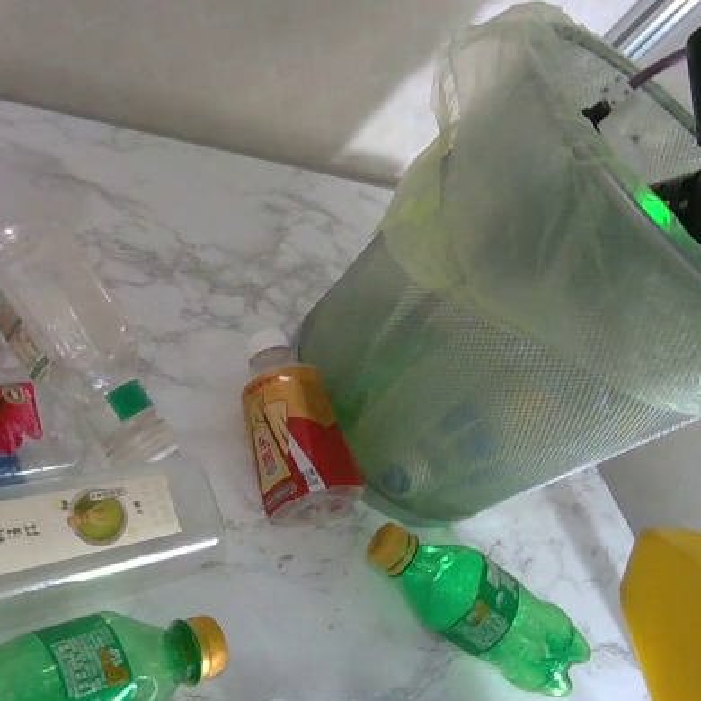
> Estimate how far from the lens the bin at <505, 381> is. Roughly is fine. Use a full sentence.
Along the camera's viewing axis, the bin at <505, 381> is 41 cm out.
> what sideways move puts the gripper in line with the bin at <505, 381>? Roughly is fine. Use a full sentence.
With respect to the gripper tips, the lateral displacement of the bin at <505, 381> is 13 cm right.
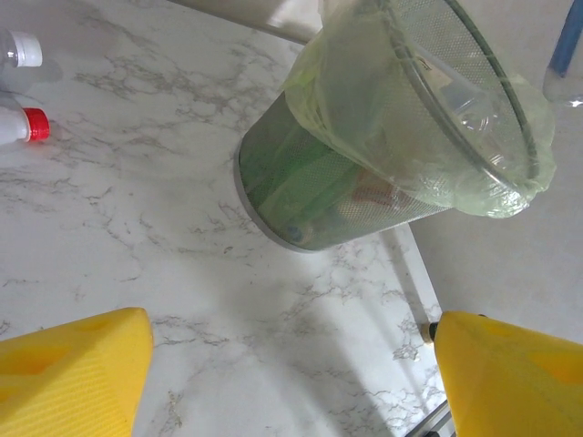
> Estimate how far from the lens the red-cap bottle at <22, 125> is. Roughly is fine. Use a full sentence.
Along the camera's viewing axis, the red-cap bottle at <22, 125> is 32 cm out.
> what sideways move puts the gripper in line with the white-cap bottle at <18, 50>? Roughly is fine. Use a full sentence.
With respect to the gripper tips, the lateral displacement of the white-cap bottle at <18, 50> is 26 cm left.
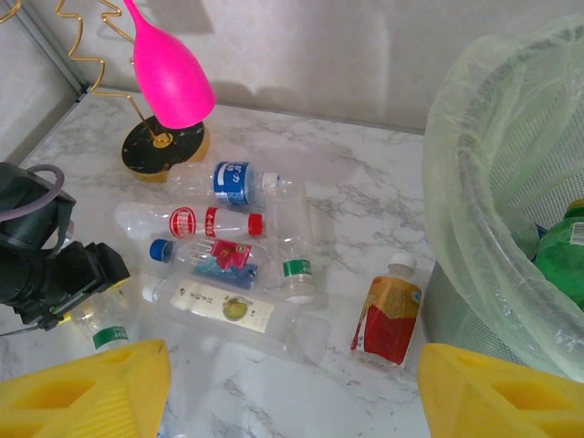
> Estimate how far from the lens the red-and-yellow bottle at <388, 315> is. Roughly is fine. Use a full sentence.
Along the camera's viewing axis, the red-and-yellow bottle at <388, 315> is 38 cm out.
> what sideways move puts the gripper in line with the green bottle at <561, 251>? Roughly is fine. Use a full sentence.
With respect to the gripper tips, the lateral displacement of the green bottle at <561, 251> is 23 cm right.
